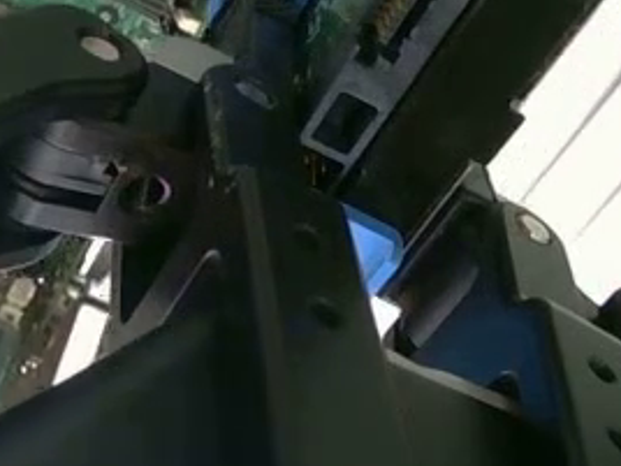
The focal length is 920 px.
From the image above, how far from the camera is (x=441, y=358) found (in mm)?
119

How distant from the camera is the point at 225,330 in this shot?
8.2 centimetres

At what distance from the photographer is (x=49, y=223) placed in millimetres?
104

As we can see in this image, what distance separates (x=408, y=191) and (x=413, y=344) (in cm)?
2.1

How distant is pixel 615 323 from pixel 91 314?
1.435ft

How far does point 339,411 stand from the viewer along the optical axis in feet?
0.238

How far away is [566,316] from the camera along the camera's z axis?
103mm

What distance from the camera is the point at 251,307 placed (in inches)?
3.10

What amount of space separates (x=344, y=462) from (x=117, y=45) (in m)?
0.061

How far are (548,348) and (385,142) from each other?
4.1cm

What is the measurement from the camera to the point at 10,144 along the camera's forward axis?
9.7 cm

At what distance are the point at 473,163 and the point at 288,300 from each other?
56 millimetres

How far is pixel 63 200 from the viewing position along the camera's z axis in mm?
103

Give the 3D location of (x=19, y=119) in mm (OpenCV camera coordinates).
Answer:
(-30, -12, 92)

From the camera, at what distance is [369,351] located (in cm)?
8.1

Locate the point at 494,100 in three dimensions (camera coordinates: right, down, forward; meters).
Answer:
(0.025, -0.018, 0.123)

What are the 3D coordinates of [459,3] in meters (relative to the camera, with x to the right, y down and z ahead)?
(0.019, -0.029, 0.115)

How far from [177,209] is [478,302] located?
39 millimetres
